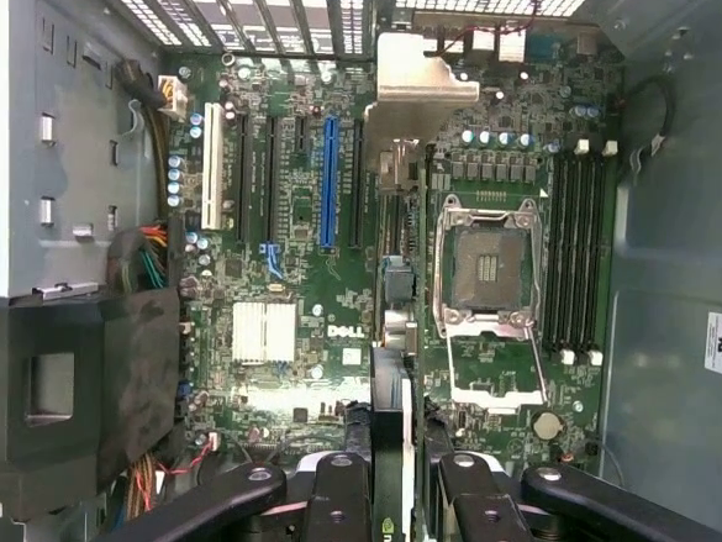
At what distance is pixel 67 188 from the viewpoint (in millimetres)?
246

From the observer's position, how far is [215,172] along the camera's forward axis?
1.101ft

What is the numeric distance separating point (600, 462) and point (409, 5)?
34.3 cm

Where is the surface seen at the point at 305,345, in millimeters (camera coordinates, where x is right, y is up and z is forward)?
(-40, -54, 353)

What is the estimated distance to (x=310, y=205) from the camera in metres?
0.348

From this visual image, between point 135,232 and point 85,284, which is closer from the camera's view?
point 85,284

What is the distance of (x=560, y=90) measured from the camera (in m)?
0.343

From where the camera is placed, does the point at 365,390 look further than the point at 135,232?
Yes

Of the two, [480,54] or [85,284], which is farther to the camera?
[480,54]

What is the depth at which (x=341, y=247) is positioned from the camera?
0.350m

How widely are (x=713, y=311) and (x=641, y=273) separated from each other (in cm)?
7.3

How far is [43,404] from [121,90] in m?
0.185

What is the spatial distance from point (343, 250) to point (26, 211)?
19.1 cm

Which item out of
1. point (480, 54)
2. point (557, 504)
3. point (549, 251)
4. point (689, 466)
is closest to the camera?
point (557, 504)

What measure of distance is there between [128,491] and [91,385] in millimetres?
90

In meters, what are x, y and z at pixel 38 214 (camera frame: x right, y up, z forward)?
(-0.149, 0.026, 0.225)

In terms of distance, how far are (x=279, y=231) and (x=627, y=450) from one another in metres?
0.280

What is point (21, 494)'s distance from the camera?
0.218 metres

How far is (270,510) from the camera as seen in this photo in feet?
0.302

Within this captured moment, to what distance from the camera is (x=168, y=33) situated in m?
0.312

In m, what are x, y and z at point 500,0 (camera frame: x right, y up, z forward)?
(0.084, 0.163, 0.290)

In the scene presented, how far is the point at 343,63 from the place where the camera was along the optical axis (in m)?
0.344

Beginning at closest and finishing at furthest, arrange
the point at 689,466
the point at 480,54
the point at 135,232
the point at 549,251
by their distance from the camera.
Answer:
the point at 689,466 < the point at 135,232 < the point at 480,54 < the point at 549,251
